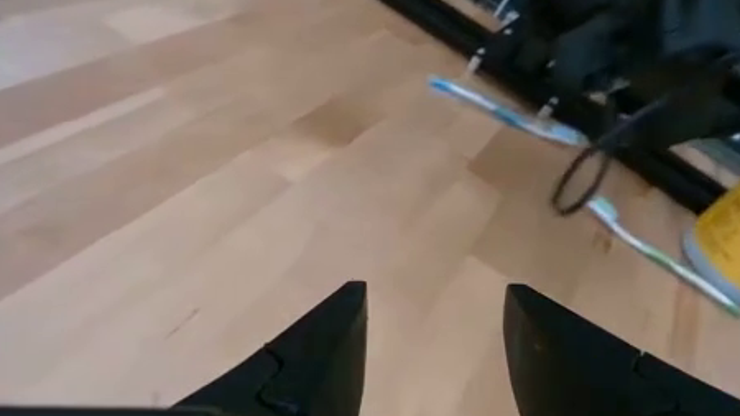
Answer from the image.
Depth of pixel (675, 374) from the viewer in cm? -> 6.7 cm
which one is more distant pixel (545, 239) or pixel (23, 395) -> pixel (545, 239)
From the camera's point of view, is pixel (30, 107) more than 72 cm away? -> nope
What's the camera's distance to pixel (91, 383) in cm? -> 27.0 cm
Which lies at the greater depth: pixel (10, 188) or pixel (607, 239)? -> pixel (607, 239)
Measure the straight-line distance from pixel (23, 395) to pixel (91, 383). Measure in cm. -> 2.9 cm
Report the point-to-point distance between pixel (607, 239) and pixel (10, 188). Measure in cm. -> 49.7 cm
